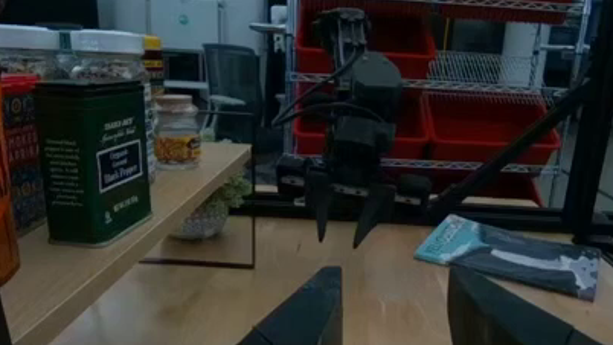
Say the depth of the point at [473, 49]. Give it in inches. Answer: ~91.6 inches
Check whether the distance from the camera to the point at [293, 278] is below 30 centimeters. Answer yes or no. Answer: no
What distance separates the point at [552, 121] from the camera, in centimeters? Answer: ~73.1 centimeters
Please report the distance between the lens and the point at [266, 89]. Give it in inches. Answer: ~164.9 inches
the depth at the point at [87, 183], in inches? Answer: ~9.9 inches
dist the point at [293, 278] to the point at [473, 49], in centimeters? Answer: ~207.7 centimeters
